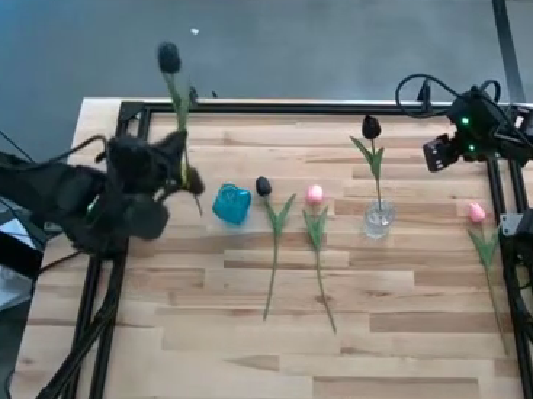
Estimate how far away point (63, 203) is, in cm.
63.1
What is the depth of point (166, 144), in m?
0.765
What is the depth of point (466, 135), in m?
0.843
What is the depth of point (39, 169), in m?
0.663
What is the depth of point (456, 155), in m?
0.874
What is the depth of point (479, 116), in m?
0.741
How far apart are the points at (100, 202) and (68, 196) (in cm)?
4.2
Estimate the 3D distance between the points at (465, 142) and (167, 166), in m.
0.523
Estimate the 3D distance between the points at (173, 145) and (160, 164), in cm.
4.9
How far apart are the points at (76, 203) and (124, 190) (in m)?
0.073
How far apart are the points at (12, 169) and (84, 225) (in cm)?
14.6
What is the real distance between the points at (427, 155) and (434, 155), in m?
0.013
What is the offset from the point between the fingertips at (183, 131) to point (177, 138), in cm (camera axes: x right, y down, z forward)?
-0.4, 1.4, -2.0
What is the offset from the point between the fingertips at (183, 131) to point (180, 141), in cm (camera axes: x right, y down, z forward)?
0.0, 1.9, -1.8
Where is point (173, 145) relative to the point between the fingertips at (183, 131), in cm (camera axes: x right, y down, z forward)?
-0.8, 2.7, -3.3
